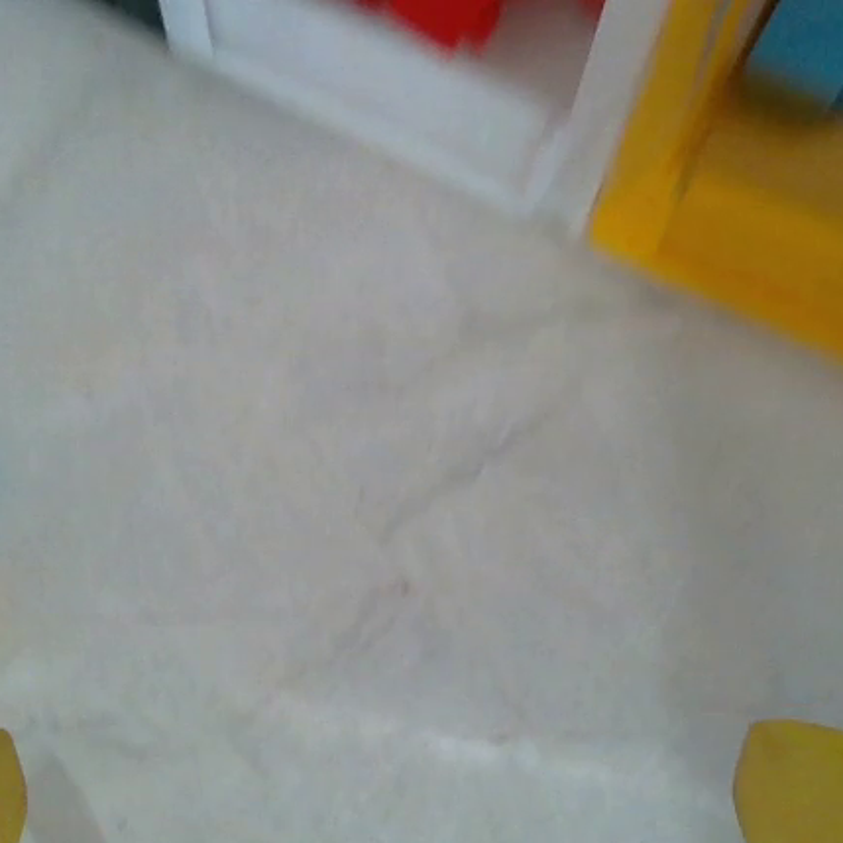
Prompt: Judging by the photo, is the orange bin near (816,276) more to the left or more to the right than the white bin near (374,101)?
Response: right

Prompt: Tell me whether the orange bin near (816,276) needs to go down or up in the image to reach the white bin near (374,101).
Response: up

